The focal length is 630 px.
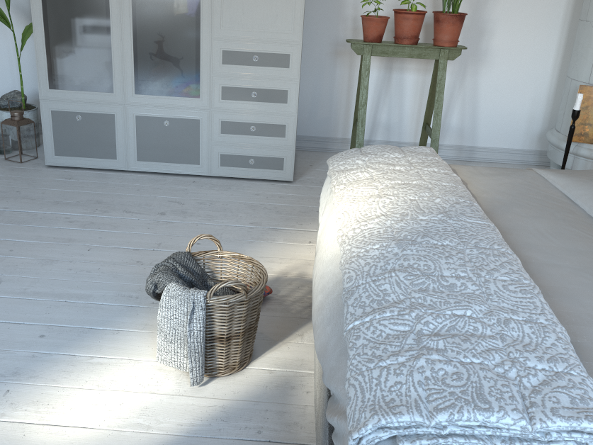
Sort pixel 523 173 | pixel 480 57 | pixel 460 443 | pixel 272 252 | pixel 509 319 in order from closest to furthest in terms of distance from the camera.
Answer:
pixel 460 443, pixel 509 319, pixel 523 173, pixel 272 252, pixel 480 57

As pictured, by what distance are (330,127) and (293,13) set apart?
1104 millimetres

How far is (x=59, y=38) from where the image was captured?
5.88 meters

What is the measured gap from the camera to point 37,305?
2200mm

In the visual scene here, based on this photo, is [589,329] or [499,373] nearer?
[499,373]

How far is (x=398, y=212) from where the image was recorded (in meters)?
1.58

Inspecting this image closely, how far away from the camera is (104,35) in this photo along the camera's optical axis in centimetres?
568

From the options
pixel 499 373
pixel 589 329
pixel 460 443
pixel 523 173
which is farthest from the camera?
pixel 523 173

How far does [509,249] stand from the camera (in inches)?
56.0

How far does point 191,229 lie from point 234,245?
0.84 ft

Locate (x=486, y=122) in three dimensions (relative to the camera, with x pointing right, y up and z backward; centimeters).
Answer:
(125, 65, -418)

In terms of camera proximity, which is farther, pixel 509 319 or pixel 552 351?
pixel 509 319

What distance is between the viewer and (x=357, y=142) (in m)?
3.61

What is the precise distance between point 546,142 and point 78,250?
10.2 ft

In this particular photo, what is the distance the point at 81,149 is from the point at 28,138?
0.37 metres

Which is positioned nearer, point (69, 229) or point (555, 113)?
point (69, 229)

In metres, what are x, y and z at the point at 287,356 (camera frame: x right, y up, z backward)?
(-0.03, -0.43, -2.01)

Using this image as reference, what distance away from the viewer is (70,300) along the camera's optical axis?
2.24m

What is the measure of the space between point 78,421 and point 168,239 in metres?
1.19

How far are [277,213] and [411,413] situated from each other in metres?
2.27

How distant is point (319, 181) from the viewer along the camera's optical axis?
3.65 meters

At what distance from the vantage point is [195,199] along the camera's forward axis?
10.7 ft

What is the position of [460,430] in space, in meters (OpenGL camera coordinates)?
(0.23, -0.30, -0.91)
